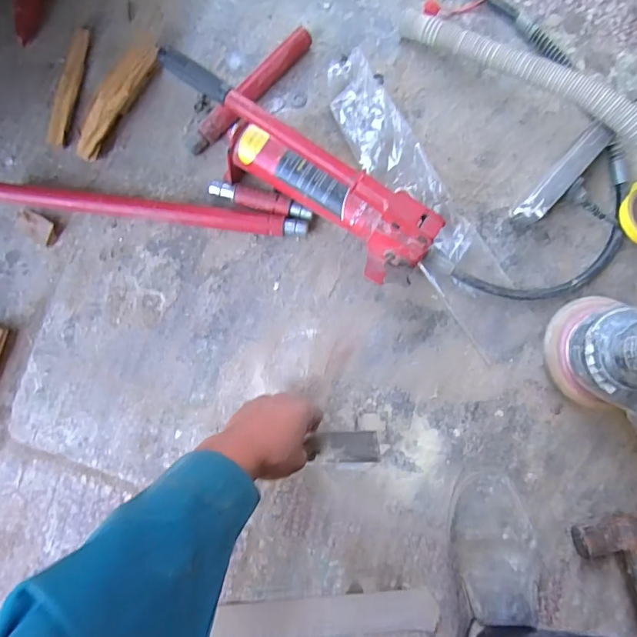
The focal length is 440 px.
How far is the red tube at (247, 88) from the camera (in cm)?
64.2
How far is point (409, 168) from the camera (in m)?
0.614
